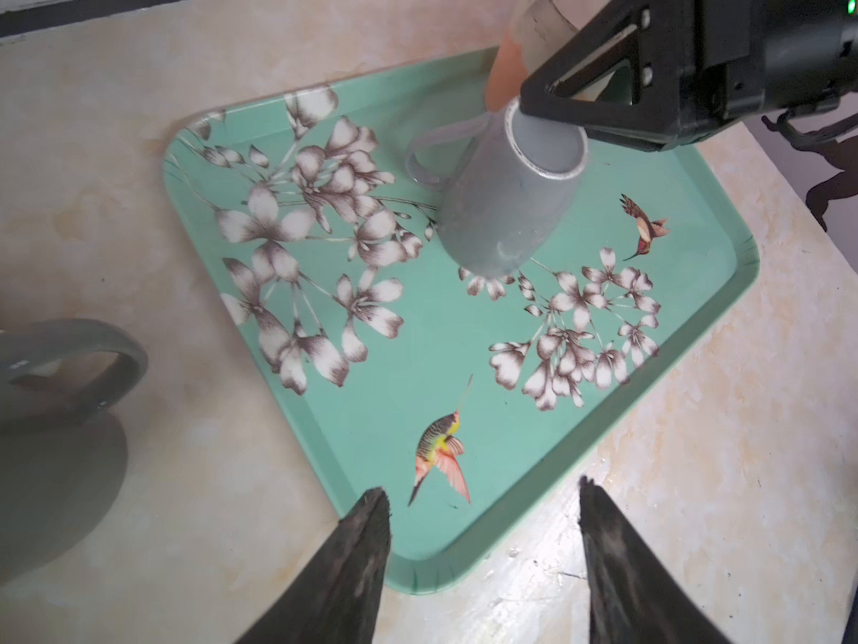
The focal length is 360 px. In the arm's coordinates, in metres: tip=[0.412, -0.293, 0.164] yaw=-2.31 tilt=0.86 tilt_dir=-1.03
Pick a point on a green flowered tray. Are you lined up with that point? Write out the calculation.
Green flowered tray: pixel (369, 327)
Going straight down, the gripper lands at: (406, 474)
Error right in the image ≈ -0.031 m
Error up in the image ≈ 0.086 m
Image right, in the arm's axes = (cos(yaw), sin(yaw)) = (cos(-2.31), sin(-2.31)) = (-0.674, -0.739)
Image up, in the arm's axes = (-sin(yaw), cos(yaw)) = (0.739, -0.674)
Move = error right * image right + error up * image up = -0.031 * (-0.674, -0.739) + 0.086 * (0.739, -0.674) = (0.084, -0.035) m
New position = tip + move = (0.412, -0.293) + (0.084, -0.035) = (0.496, -0.328) m
Length of the move = sqrt(0.084^2 + (-0.035)^2) = 0.091 m
Lined up (within 0.02 m)? 0.091 >= 0.02, so no
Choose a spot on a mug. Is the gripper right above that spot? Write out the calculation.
Mug: pixel (509, 189)
Going straight down, the gripper lands at: (406, 474)
Error right in the image ≈ 0.036 m
Error up in the image ≈ 0.144 m
Image right, in the arm's axes = (cos(yaw), sin(yaw)) = (cos(-2.31), sin(-2.31)) = (-0.674, -0.739)
Image up, in the arm's axes = (-sin(yaw), cos(yaw)) = (0.739, -0.674)
Move = error right * image right + error up * image up = 0.036 * (-0.674, -0.739) + 0.144 * (0.739, -0.674) = (0.082, -0.124) m
New position = tip + move = (0.412, -0.293) + (0.082, -0.124) = (0.494, -0.417) m
Length of the move = sqrt(0.082^2 + (-0.124)^2) = 0.149 m
Lined up (within 0.02 m)? 0.149 >= 0.02, so no
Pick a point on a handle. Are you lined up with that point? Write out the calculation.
Handle: pixel (73, 331)
Going straight down, the gripper lands at: (406, 474)
Error right in the image ≈ -0.129 m
Error up in the image ≈ 0.050 m
Image right, in the arm's axes = (cos(yaw), sin(yaw)) = (cos(-2.31), sin(-2.31)) = (-0.674, -0.739)
Image up, in the arm's axes = (-sin(yaw), cos(yaw)) = (0.739, -0.674)
Move = error right * image right + error up * image up = -0.129 * (-0.674, -0.739) + 0.050 * (0.739, -0.674) = (0.124, 0.062) m
New position = tip + move = (0.412, -0.293) + (0.124, 0.062) = (0.536, -0.231) m
Length of the move = sqrt(0.124^2 + 0.062^2) = 0.139 m
Lined up (within 0.02 m)? 0.139 >= 0.02, so no
